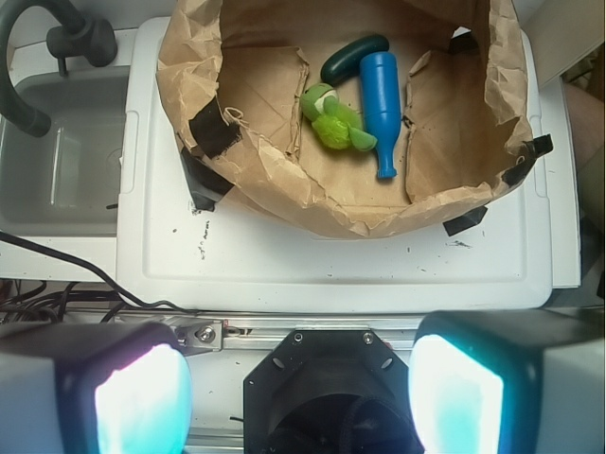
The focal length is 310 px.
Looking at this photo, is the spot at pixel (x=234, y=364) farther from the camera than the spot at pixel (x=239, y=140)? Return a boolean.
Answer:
true
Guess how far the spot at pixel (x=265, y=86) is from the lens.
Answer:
29.6cm
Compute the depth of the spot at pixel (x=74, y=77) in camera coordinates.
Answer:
32.6cm
